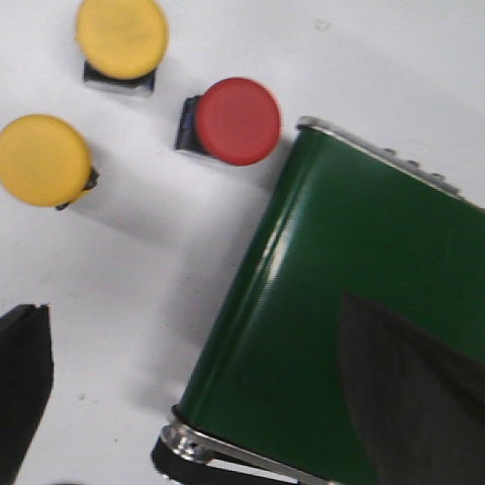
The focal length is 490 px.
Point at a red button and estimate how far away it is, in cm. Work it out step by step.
Location: (237, 123)
Endpoints: (237, 78), (237, 165)
Apparent size = 165 - 78 = 87 px
Physical size ≈ 3.7 cm
Depth = focal length × physical size / apparent size = 490 × 3.7 / 87 = 20.8 cm
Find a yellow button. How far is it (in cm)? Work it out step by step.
Location: (123, 34)
Endpoints: (77, 39), (167, 39)
Apparent size = 167 - 77 = 90 px
Physical size ≈ 3.7 cm
Depth = focal length × physical size / apparent size = 490 × 3.7 / 90 = 20.1 cm
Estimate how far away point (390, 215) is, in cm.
23.6
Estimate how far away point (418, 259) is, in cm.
24.1
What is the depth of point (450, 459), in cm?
7.3
